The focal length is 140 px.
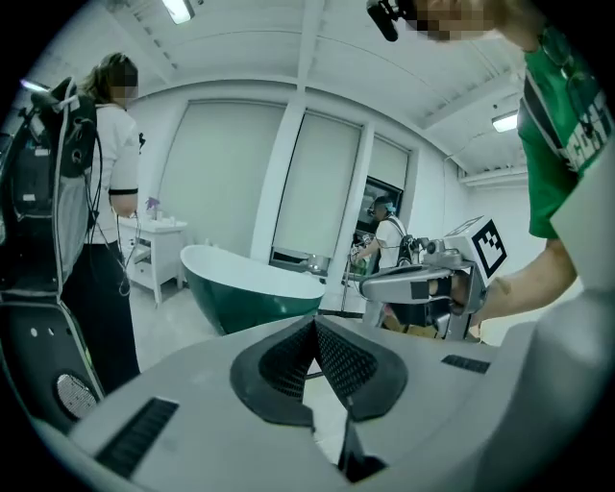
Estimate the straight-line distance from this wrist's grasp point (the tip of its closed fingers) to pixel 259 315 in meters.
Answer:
1.042

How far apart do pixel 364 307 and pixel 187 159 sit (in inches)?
119.81

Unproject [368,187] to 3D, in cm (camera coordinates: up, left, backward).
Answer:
(77.2, -78.3, -180.8)

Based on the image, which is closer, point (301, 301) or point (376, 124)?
point (301, 301)

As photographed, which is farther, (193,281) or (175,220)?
(175,220)

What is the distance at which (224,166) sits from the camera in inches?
57.49

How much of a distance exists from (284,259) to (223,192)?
1.110 m

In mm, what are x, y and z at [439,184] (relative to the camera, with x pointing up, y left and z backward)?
(907, -1943, -1666)

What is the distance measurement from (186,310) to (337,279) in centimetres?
169.5

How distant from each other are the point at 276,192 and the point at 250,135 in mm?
842

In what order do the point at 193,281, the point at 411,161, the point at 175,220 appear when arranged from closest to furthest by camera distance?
the point at 193,281, the point at 175,220, the point at 411,161

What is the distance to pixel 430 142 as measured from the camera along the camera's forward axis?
1.521 meters

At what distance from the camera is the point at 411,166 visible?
1.699 metres

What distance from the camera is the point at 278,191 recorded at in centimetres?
148.4

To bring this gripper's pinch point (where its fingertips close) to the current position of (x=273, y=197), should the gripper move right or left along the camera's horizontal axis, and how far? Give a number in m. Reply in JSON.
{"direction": "left", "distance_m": 0.401}

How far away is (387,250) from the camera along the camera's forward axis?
48.32 inches

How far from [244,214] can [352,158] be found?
1.502 metres

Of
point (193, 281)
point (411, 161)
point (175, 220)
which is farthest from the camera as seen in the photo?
point (411, 161)

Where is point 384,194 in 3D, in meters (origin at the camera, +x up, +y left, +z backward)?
(0.715, -1.051, -1.863)

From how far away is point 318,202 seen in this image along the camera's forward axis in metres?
1.702

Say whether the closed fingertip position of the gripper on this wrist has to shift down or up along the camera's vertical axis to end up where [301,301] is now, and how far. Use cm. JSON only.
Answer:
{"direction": "down", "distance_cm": 36.9}

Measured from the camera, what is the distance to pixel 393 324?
1.473 metres

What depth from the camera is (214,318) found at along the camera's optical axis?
2.974 feet

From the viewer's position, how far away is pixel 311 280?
1.477 metres

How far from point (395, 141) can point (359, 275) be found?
81.17 inches

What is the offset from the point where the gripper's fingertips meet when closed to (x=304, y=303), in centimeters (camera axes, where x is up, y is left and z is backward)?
(-39.2, 5.5, -95.8)

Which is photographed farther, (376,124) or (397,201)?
(397,201)
